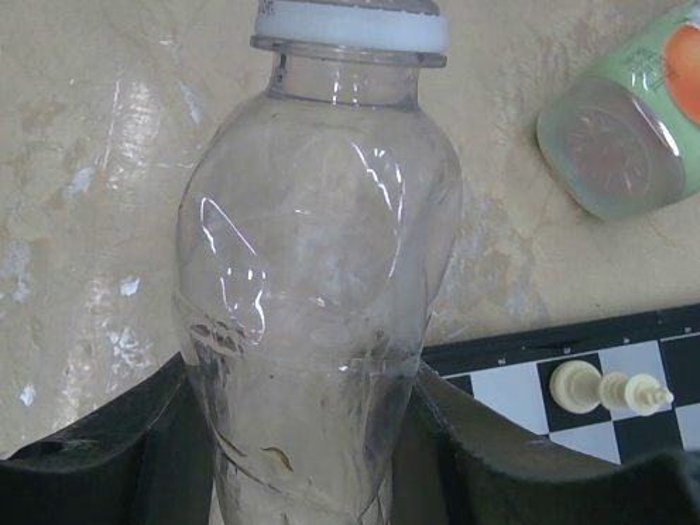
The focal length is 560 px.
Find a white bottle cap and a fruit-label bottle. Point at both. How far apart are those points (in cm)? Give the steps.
White bottle cap: at (285, 20), depth ≈ 8.2 cm
Fruit-label bottle: at (649, 126), depth ≈ 24.2 cm
Difference in the image plane ≈ 15.8 cm
Depth difference = 24.2 - 8.2 = 16.0 cm
Straight-line distance = sqrt(difference in the image plane^2 + depth difference^2) = sqrt(15.8^2 + 16.0^2) = 22.5 cm
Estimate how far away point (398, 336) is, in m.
0.09
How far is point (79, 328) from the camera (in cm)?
27.2
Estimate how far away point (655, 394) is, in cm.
21.8
